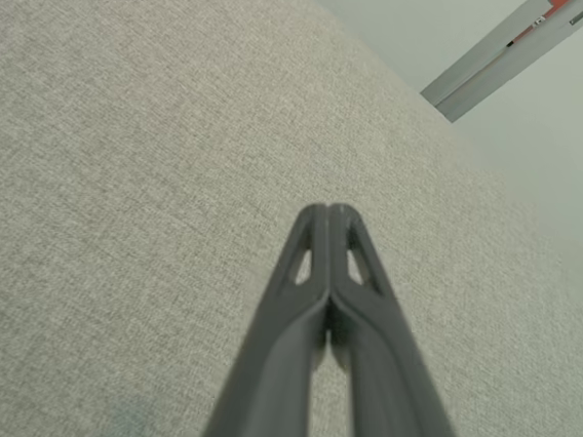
Input: Which is further into the scene, the spot at (275, 154) or the spot at (89, 68)? Return JSON.
Output: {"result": "spot at (275, 154)"}
Input: The spot at (275, 154) and the spot at (43, 114): distance (millimeters)? Return JSON.
Output: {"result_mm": 107}
Input: camera to the spot at (43, 114) distance pls
(Unit: millimeters) Return JSON.
Output: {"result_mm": 188}
Input: Say whether the spot at (42, 131) is located less than 100 millimeters from the camera that shot this. Return JSON.
Output: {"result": false}
Input: How do the spot at (548, 391) and the spot at (54, 61) compare, which is closer to the camera? Return JSON.
Output: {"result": "spot at (54, 61)"}
Input: How far back from the lens is the spot at (203, 271) (millimeters)? Return JSON.
Output: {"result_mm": 195}
